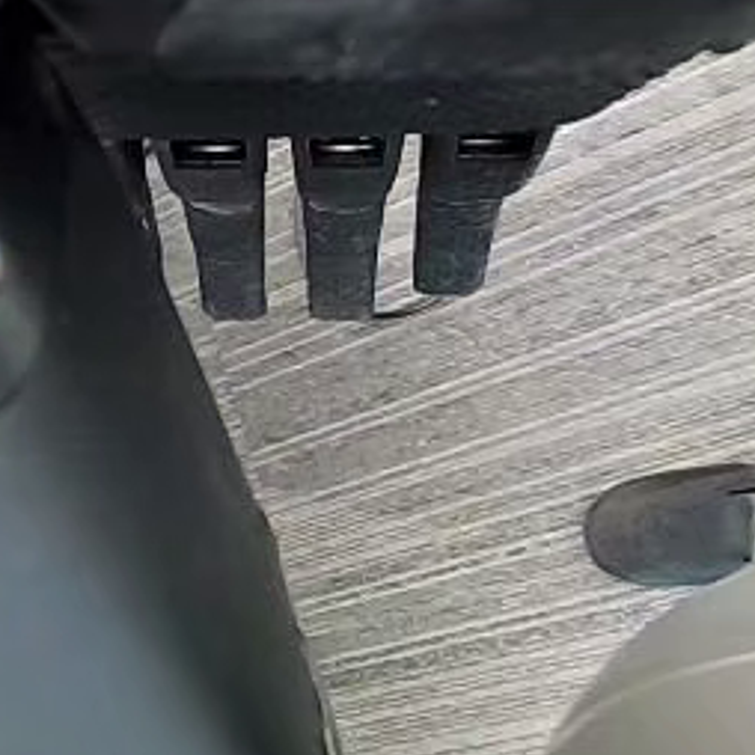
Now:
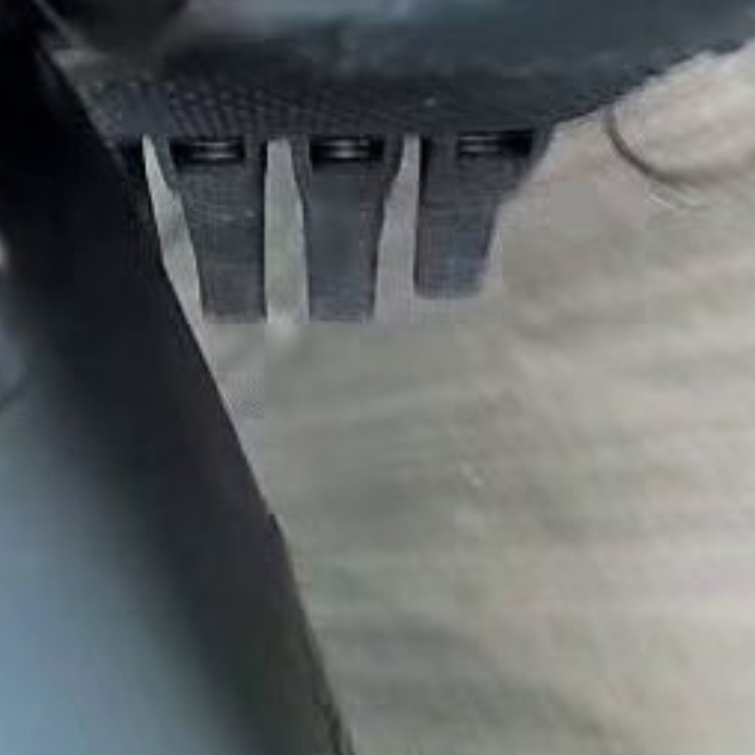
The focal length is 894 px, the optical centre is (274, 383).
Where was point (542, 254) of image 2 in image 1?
[260, 412]
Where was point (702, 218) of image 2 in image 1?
[403, 364]
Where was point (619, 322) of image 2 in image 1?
[346, 473]
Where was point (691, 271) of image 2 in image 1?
[402, 416]
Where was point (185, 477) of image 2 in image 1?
on the gripper
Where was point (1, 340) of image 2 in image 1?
on the gripper
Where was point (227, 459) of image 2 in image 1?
on the gripper
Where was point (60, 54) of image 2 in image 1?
on the gripper
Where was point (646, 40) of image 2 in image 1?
on the gripper
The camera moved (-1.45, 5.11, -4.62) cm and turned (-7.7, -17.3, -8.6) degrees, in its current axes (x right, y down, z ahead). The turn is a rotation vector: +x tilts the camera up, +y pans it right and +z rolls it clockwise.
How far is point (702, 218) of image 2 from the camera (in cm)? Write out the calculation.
In image 1: (403, 364)
Lens distortion: small
With the camera's turn undone = (403, 364) rotated by (7.7, 17.3, 8.6) degrees = (714, 278)
Disparity in y = 278 - 218 = 60 px
Pixels from centre = 278 - 383 = -105 px
Depth = (focal length * move down - pixels from centre * move ahead) / disparity = (894 * 5.11 - (-105) * (-4.62)) / 60 = (4568.34 - 485.1) / 60 = 4083.24 / 60 = 68.1 cm
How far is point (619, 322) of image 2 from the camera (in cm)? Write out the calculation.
In image 1: (346, 473)
Lens distortion: small
With the camera's turn undone = (346, 473) rotated by (7.7, 17.3, 8.6) degrees = (625, 386)
Disparity in y = 386 - 322 = 64 px
Pixels from centre = 386 - 383 = 3 px
Depth = (focal length * move down - pixels from centre * move ahead) / disparity = (894 * 5.11 - 3 * (-4.62)) / 64 = (4568.34 - (-13.86)) / 64 = 4582.2 / 64 = 71.6 cm
